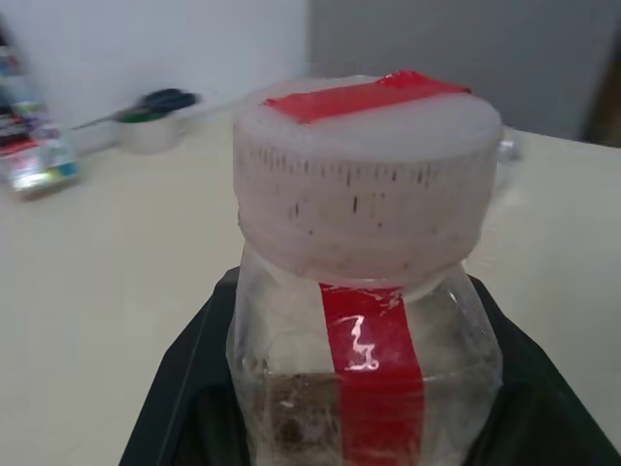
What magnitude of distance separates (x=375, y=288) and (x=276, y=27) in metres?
0.870

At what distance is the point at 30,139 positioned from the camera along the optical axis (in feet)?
1.410

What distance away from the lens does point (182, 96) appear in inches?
23.83

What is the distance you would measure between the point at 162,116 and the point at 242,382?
574 mm

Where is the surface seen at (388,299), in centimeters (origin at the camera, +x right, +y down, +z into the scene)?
(1.2, 1.0, 6.2)

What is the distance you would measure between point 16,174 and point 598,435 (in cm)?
54.3

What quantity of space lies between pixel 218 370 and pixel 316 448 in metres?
0.020

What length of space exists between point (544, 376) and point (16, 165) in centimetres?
52.8

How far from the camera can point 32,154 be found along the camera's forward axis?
0.430 metres

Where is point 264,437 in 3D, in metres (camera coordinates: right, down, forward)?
(-0.008, 0.033, 0.062)

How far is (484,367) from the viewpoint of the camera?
0.061 m

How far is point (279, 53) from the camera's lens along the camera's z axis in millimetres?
834

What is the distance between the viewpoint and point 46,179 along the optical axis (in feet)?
1.438

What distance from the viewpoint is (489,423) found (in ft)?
0.208

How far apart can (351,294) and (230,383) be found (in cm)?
2.4

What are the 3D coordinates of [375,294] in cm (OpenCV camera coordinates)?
(1.0, 1.0, 6.1)

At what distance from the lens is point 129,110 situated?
0.586 meters

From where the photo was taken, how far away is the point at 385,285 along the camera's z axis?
62mm
